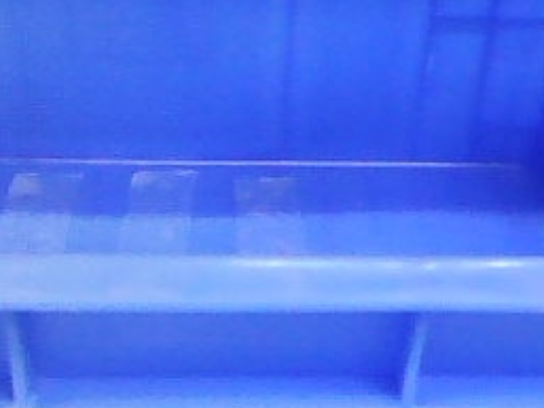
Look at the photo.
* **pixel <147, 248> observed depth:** 44.1 cm
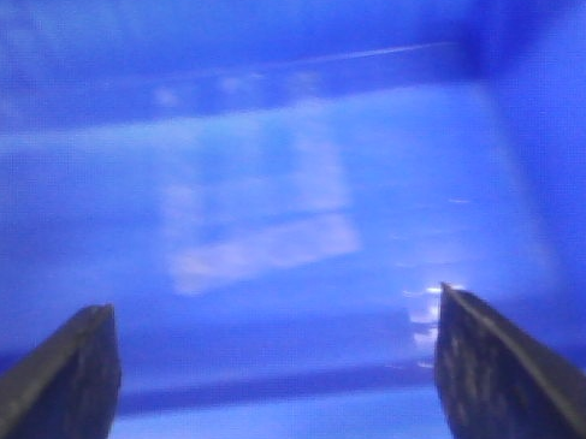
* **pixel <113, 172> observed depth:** 44.0 cm
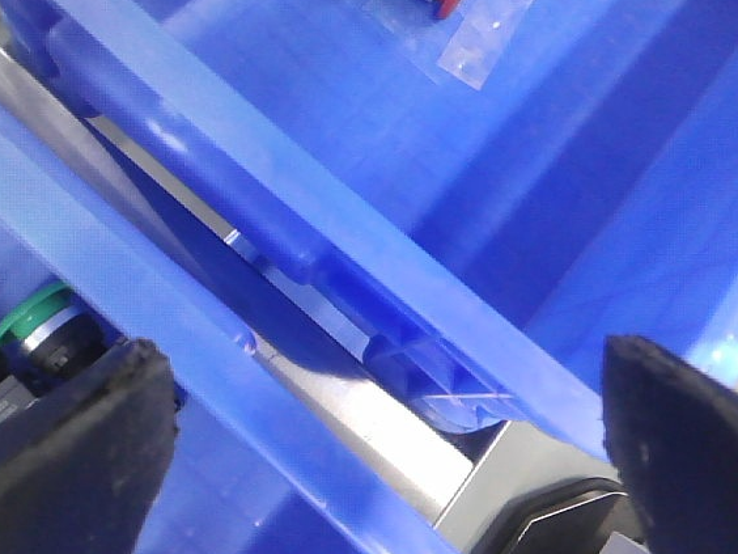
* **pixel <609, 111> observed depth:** 39.2 cm
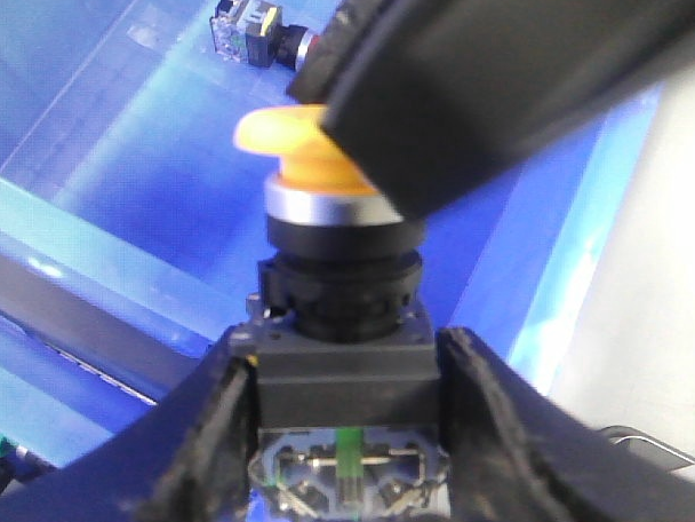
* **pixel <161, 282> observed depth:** 18.5 cm
